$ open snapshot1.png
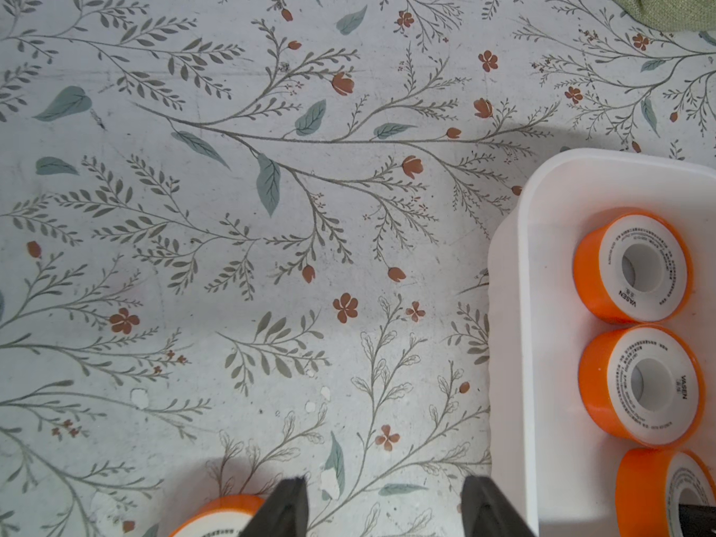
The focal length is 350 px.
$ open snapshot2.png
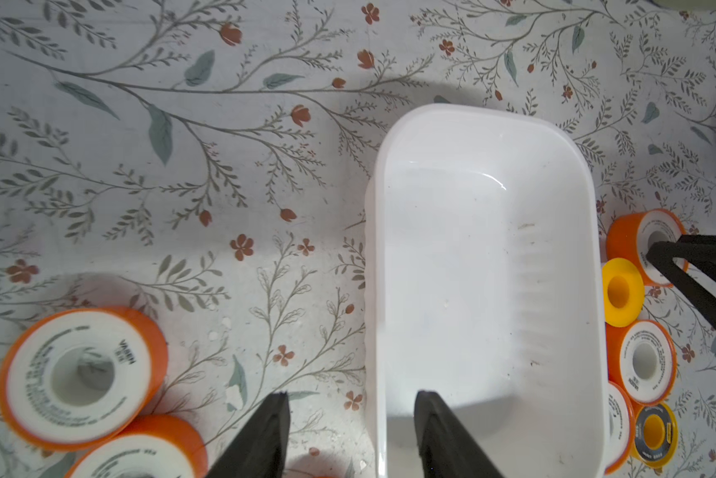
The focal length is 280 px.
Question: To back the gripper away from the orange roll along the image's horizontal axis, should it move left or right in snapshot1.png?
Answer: left

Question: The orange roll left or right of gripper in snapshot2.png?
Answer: left

